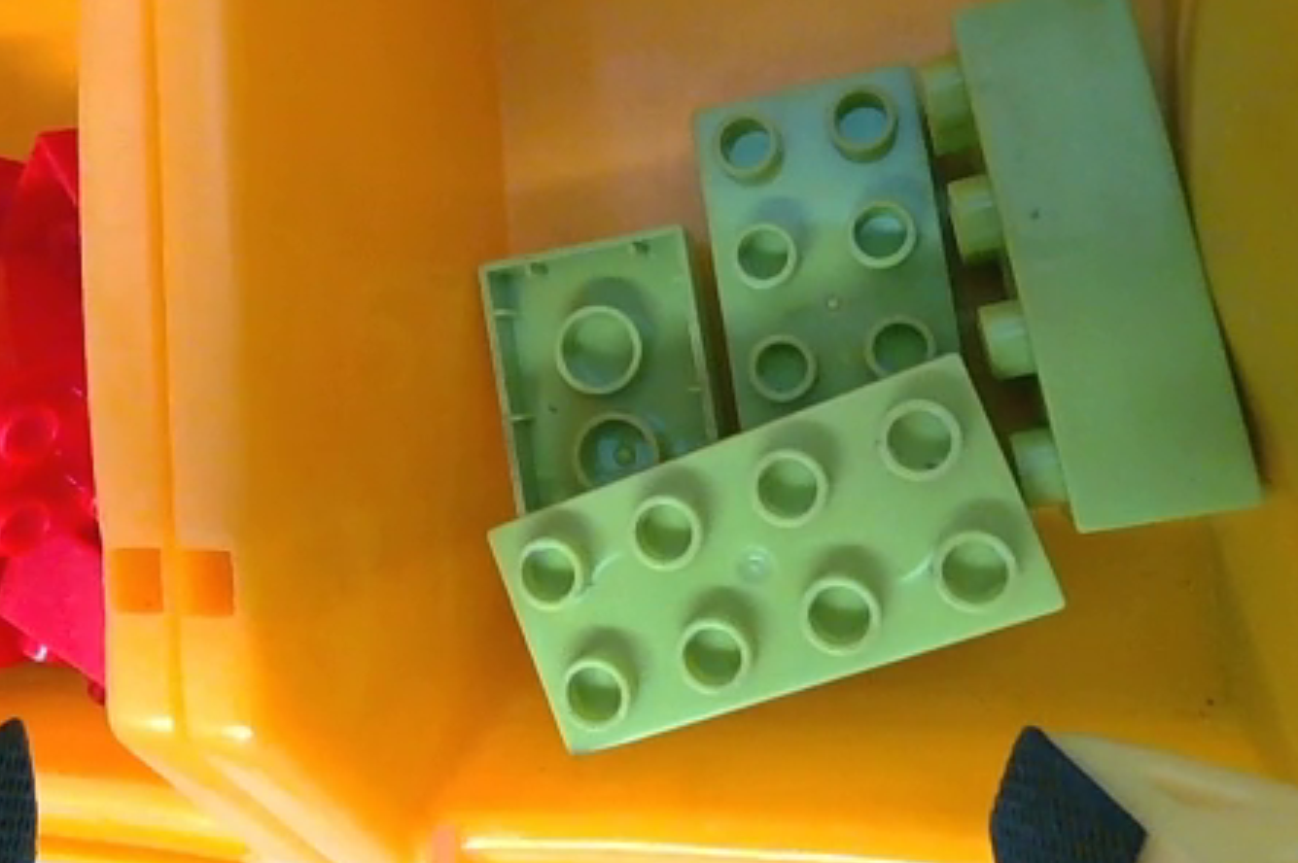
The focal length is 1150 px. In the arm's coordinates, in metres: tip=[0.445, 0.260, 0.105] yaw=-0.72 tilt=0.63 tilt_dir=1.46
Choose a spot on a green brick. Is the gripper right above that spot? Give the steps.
Green brick: pixel (835, 295)
Going straight down, the gripper lands at: (672, 662)
Offset right in the image: about 0.019 m
Offset up in the image: about 0.047 m
Image right, in the arm's axes = (cos(yaw), sin(yaw)) = (cos(-0.72), sin(-0.72)) = (0.752, -0.659)
Image up, in the arm's axes = (-sin(yaw), cos(yaw)) = (0.659, 0.752)
Move = offset right * image right + offset up * image up = 0.019 * (0.752, -0.659) + 0.047 * (0.659, 0.752) = (0.045, 0.023) m
Goal = tip + move = (0.445, 0.260) + (0.045, 0.023) = (0.490, 0.283) m
Length of the move = sqrt(0.045^2 + 0.023^2) = 0.051 m
Lined up (within 0.02 m)? 0.051 >= 0.02, so no
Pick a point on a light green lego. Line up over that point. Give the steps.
Light green lego: pixel (847, 537)
Going straight down, the gripper lands at: (672, 662)
Offset right in the image: about 0.022 m
Offset up in the image: about 0.016 m
Image right, in the arm's axes = (cos(yaw), sin(yaw)) = (cos(-0.72), sin(-0.72)) = (0.752, -0.659)
Image up, in the arm's axes = (-sin(yaw), cos(yaw)) = (0.659, 0.752)
Move = offset right * image right + offset up * image up = 0.022 * (0.752, -0.659) + 0.016 * (0.659, 0.752) = (0.027, -0.002) m
Goal = tip + move = (0.445, 0.260) + (0.027, -0.002) = (0.472, 0.258) m
Length of the move = sqrt(0.027^2 + (-0.002)^2) = 0.027 m
Lined up before the move (within 0.02 m)? 0.027 >= 0.02, so no
